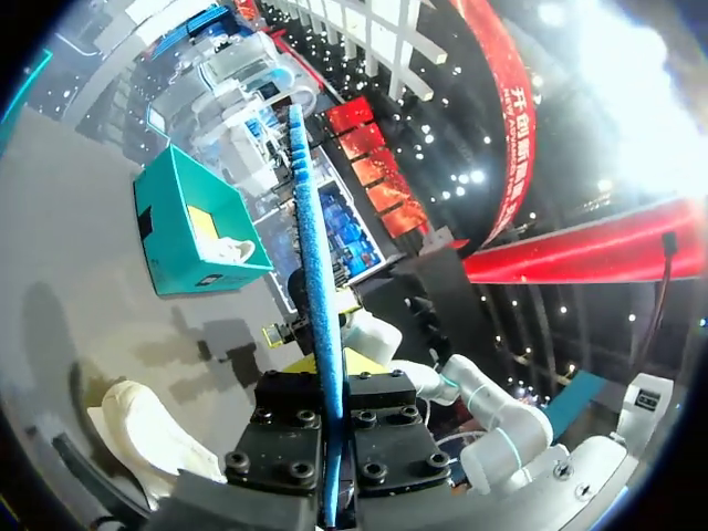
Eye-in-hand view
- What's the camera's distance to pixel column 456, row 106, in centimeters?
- Its depth is about 396.9 cm.
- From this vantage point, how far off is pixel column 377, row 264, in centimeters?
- Roughly 678.4 cm.
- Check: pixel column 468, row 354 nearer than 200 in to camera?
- yes
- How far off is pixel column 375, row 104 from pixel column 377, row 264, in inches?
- Roughly 203.5 in.
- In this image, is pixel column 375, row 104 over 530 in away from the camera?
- no
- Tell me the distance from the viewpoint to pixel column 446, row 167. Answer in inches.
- Close to 208.5 in.
